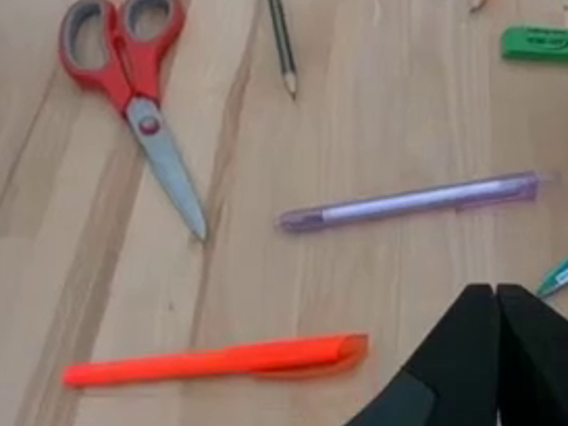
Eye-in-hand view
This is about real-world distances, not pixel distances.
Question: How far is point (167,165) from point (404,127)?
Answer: Roughly 12.7 centimetres in a straight line.

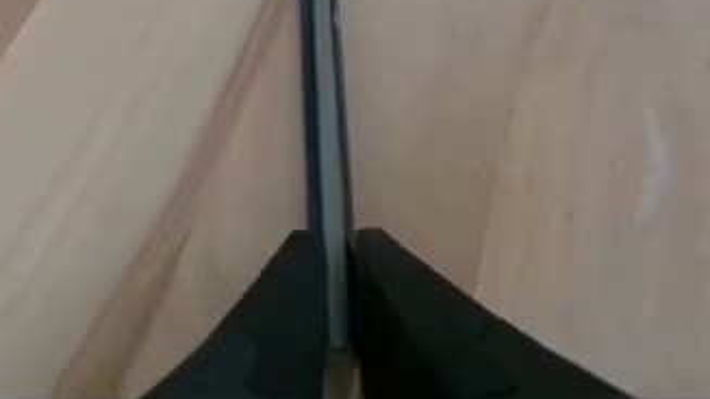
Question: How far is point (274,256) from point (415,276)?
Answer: Roughly 1.9 centimetres in a straight line.

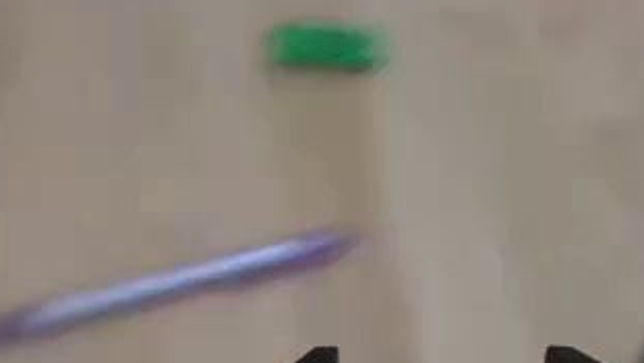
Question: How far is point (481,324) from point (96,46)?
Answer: Roughly 19.3 centimetres in a straight line.

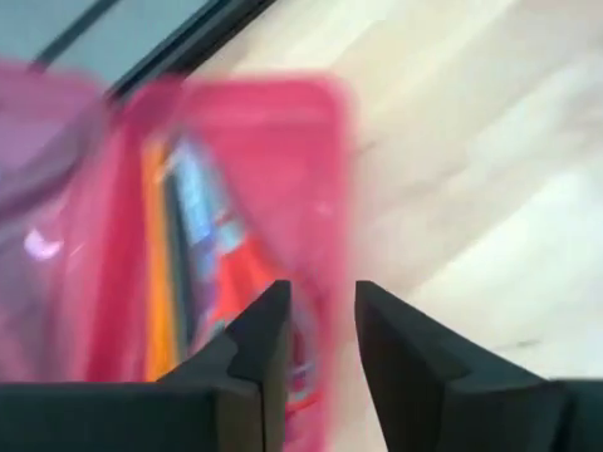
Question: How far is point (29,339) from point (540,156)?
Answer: Roughly 31.6 centimetres in a straight line.

